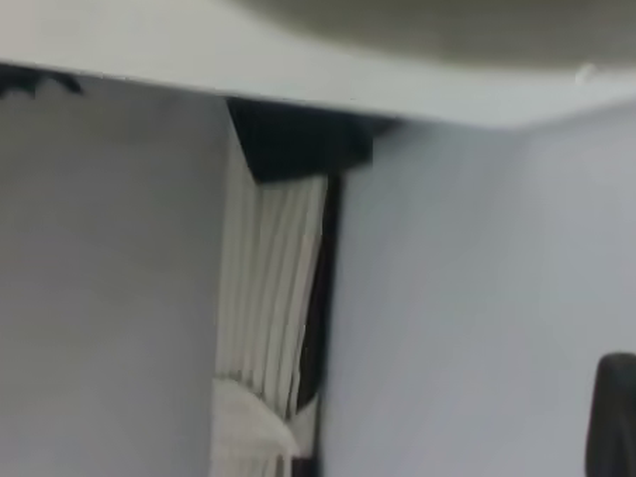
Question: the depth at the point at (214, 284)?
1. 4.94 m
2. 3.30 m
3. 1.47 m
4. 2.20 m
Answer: 3. 1.47 m

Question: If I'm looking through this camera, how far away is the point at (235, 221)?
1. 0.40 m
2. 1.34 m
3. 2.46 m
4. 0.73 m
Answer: 2. 1.34 m

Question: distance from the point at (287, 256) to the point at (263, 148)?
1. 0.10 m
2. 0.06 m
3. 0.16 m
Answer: 3. 0.16 m

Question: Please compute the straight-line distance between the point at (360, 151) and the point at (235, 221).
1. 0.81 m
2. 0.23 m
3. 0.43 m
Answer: 3. 0.43 m

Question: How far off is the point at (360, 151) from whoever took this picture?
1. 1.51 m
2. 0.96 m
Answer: 2. 0.96 m

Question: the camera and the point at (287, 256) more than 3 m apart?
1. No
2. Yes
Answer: 1. No

